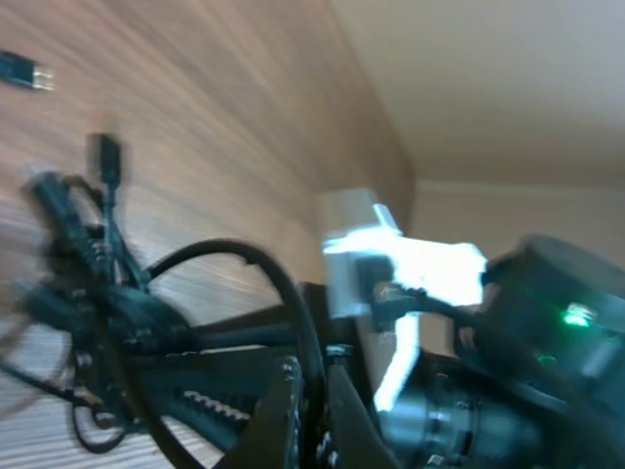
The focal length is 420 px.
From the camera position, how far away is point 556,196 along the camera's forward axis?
88.9 centimetres

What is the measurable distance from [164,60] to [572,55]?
52.3cm

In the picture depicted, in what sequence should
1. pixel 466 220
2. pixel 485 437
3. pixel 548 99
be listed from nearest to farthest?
1. pixel 485 437
2. pixel 548 99
3. pixel 466 220

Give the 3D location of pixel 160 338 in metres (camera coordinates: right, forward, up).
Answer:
(-0.067, 0.188, -0.046)

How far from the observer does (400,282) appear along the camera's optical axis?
152 millimetres

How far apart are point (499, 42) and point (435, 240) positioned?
1.642 feet

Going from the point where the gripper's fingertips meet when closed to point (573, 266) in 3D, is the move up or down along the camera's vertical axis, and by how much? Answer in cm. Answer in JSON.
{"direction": "up", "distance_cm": 2.0}

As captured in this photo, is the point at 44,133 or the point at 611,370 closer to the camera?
the point at 611,370

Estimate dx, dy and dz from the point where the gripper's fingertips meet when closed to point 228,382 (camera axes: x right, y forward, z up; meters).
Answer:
(-0.033, 0.071, -0.024)

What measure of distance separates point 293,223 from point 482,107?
408 mm

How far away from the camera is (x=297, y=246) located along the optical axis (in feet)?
1.746

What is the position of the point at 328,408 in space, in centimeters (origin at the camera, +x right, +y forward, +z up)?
(0.3, 7.1, -2.9)

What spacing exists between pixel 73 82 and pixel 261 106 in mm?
205

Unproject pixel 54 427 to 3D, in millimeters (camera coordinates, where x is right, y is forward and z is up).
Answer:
(-166, 269, -124)

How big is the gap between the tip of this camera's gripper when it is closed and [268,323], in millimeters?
95

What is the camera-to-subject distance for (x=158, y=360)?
0.180 meters

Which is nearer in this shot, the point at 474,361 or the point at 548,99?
the point at 474,361

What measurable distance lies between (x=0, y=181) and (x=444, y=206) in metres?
0.898

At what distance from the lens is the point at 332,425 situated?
65 mm

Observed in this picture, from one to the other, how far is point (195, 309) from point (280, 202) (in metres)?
0.166

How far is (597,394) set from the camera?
6.94 inches

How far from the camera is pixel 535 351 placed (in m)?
0.176

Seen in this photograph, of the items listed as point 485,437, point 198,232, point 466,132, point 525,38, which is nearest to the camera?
point 485,437

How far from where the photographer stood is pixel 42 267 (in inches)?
10.00

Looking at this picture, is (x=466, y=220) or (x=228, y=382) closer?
(x=228, y=382)

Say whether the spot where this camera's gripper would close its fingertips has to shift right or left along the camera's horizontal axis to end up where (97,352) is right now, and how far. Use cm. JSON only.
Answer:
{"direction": "left", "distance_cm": 10.2}

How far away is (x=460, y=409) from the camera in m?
0.187
